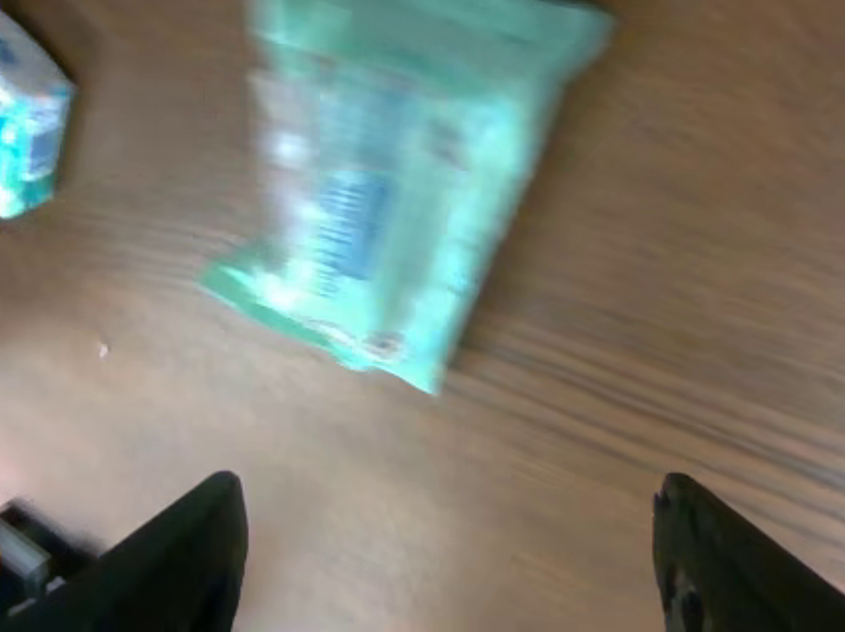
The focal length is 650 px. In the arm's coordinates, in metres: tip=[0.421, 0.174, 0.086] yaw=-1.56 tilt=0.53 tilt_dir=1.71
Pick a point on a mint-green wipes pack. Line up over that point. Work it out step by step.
Mint-green wipes pack: at (422, 62)
Going straight down, the gripper lands at: (626, 258)
Gap right in the picture ≈ -0.041 m
Gap up in the picture ≈ 0.049 m
Picture right, in the arm's axes = (cos(yaw), sin(yaw)) = (cos(-1.56), sin(-1.56)) = (0.011, -1.000)
Picture up, in the arm's axes = (-sin(yaw), cos(yaw)) = (1.000, 0.011)
Move = gap right · picture right + gap up · picture up = -0.041 · (0.011, -1.000) + 0.049 · (1.000, 0.011) = (0.049, 0.042) m
Target = tip + move = (0.421, 0.174) + (0.049, 0.042) = (0.470, 0.216) m
Length of the move = √(0.049² + 0.042²) = 0.065 m
Lined up already (within 0.02 m)? 0.065 ≥ 0.02, so no
